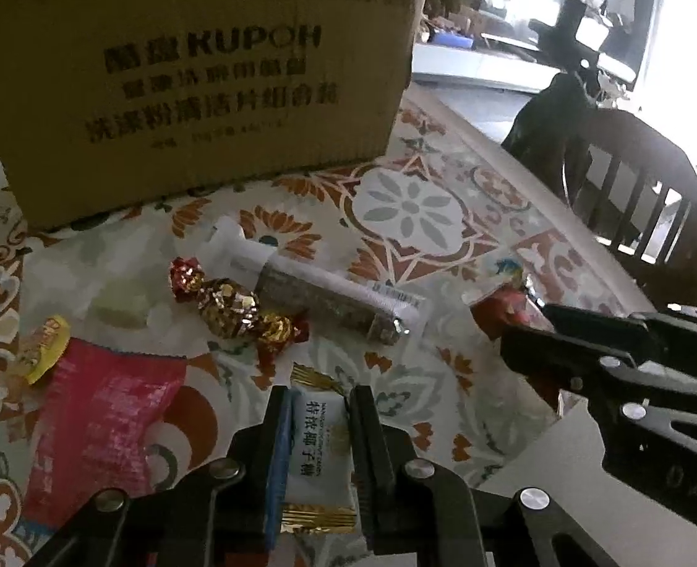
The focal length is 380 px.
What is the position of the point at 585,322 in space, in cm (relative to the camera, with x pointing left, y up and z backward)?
(-10.0, -1.5, -13.7)

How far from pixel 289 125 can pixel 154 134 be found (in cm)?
7.3

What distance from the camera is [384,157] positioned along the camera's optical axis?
0.856 ft

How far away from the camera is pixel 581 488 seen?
0.437 ft

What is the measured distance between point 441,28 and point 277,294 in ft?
7.770

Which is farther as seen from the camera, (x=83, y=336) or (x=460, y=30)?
(x=460, y=30)

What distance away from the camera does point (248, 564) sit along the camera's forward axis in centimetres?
9.9

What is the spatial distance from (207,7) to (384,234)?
0.148 metres

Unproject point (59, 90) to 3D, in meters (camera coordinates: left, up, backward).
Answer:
(0.124, 0.088, -0.115)

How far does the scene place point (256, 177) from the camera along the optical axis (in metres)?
0.222

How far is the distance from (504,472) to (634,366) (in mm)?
72

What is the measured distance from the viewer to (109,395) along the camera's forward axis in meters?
0.105

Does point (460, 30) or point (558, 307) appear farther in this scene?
point (460, 30)

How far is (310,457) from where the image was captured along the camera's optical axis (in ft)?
0.342

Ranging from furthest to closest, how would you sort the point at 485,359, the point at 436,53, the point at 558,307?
the point at 436,53, the point at 485,359, the point at 558,307

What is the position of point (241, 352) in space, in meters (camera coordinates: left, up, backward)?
(0.044, -0.028, -0.150)

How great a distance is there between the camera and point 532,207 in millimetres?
260

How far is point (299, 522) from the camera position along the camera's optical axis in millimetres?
87

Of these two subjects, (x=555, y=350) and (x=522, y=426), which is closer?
(x=555, y=350)

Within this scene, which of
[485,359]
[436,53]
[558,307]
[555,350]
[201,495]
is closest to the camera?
[201,495]

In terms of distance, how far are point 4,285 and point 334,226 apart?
19.1 cm

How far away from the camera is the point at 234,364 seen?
0.480 ft

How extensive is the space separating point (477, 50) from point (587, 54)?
1422mm
